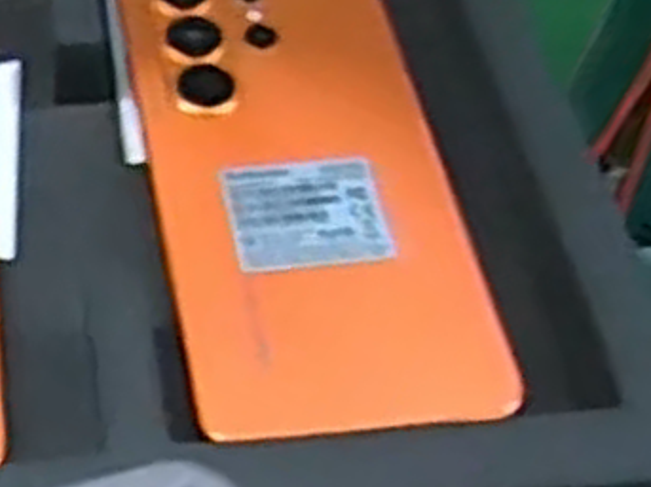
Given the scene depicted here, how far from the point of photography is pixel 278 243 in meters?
0.36

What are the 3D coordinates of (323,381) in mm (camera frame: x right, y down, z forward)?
(0, 32, 331)

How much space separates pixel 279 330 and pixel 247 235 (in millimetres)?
30

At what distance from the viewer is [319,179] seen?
1.217 ft

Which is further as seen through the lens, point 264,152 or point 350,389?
point 264,152

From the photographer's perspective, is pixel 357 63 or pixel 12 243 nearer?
pixel 12 243

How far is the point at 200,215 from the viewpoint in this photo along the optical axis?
0.36 m

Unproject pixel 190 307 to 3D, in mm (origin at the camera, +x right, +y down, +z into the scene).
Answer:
(-33, 16, 344)

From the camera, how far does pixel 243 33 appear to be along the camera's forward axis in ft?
1.33

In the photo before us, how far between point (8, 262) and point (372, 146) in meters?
0.10

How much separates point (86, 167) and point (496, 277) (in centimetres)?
11.4

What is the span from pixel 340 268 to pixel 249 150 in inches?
1.74

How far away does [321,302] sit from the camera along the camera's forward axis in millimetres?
348

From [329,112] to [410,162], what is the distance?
0.088 feet

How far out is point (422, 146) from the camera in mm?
381

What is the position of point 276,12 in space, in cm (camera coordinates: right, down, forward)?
(-1.4, -6.7, 41.1)

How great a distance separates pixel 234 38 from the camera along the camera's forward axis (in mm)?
402

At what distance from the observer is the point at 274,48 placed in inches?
15.74

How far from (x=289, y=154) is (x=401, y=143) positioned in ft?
0.10

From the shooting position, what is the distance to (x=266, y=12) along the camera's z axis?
0.41 meters
